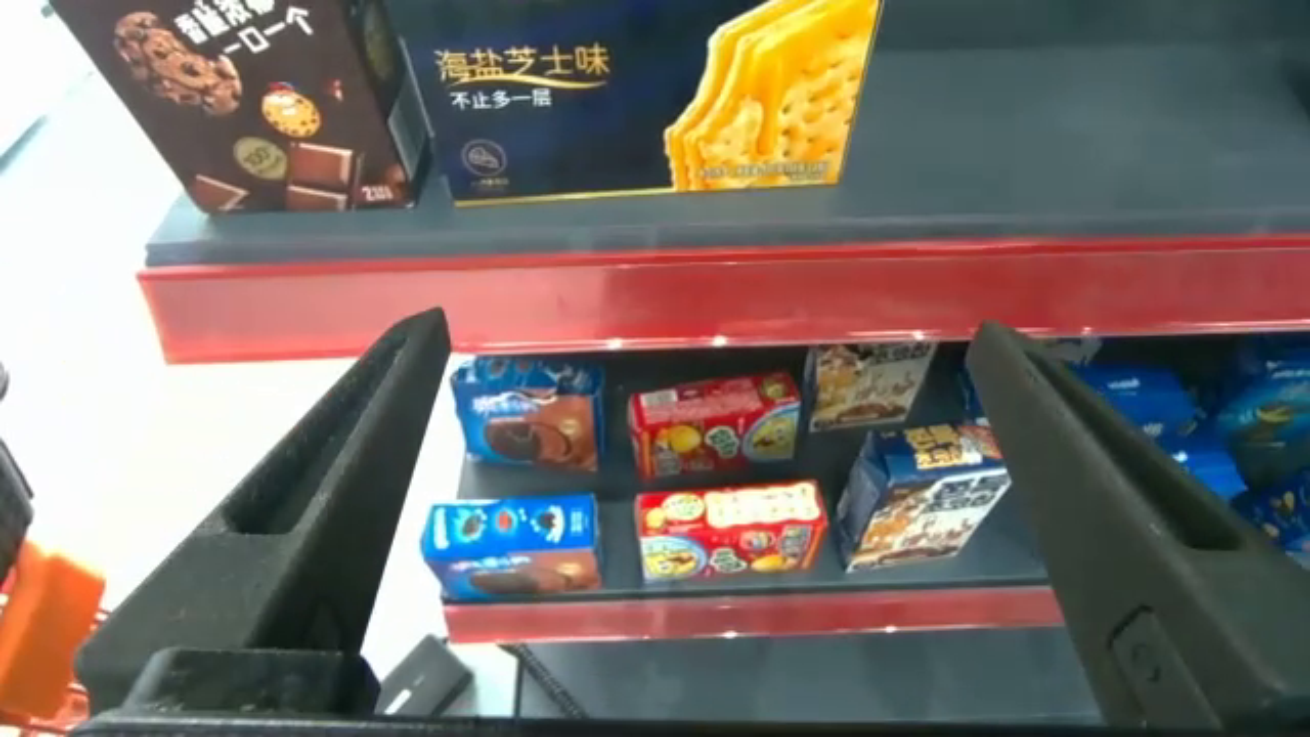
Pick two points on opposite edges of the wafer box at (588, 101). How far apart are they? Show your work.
Actual size: about 14.0 cm
Opposite edges: (428, 101), (856, 101)
Size in the image = 856 - 428 = 428 px
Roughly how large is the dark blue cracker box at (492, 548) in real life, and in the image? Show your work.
Actual size: about 13.0 cm
Opposite edges: (422, 552), (598, 543)
Size in the image = sqrt((598 - 422)^2 + (552 - 543)^2) = 176 px
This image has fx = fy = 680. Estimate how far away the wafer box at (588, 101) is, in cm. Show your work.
Depth = focal length * actual size / size in the image = 680 * 14.0 / 428 = 22.2 cm
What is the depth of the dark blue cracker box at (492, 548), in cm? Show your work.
Depth = focal length * actual size / size in the image = 680 * 13.0 / 176 = 50.2 cm
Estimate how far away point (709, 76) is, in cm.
21.3
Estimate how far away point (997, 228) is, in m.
0.240
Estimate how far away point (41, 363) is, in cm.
124.7
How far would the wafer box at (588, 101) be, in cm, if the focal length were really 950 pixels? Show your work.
Depth = focal length * actual size / size in the image = 950 * 14.0 / 428 = 31.1 cm
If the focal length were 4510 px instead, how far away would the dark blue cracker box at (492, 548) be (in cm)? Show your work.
Depth = focal length * actual size / size in the image = 4510 * 13.0 / 176 = 333.1 cm
